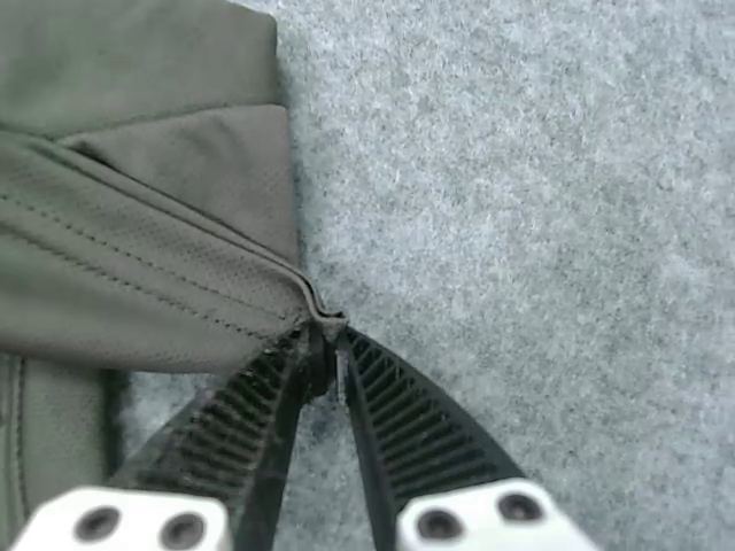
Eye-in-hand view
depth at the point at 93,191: 15 centimetres
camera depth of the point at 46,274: 14 centimetres
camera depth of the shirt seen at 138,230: 15 centimetres
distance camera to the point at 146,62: 16 centimetres
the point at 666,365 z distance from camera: 18 centimetres
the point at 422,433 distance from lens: 10 centimetres
